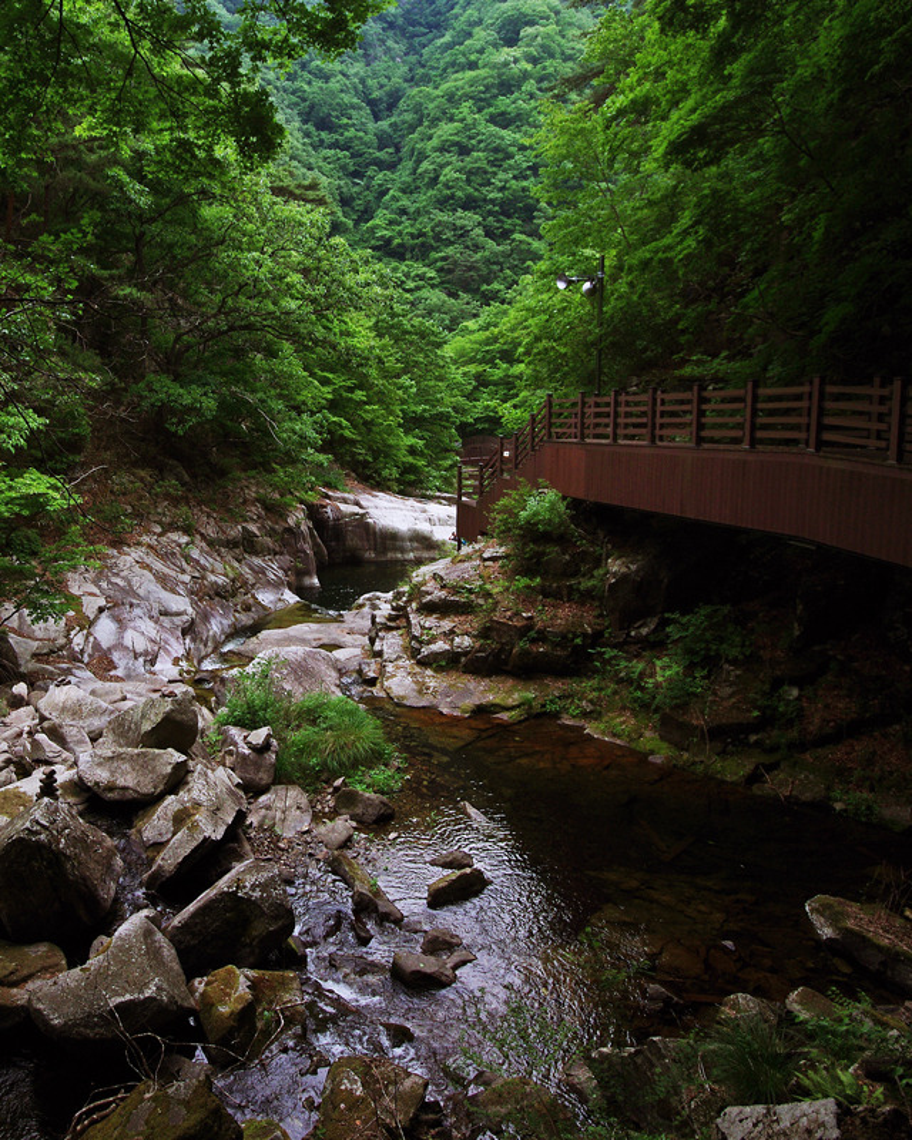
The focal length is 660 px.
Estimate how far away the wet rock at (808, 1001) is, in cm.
462.9
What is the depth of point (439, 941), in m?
5.63
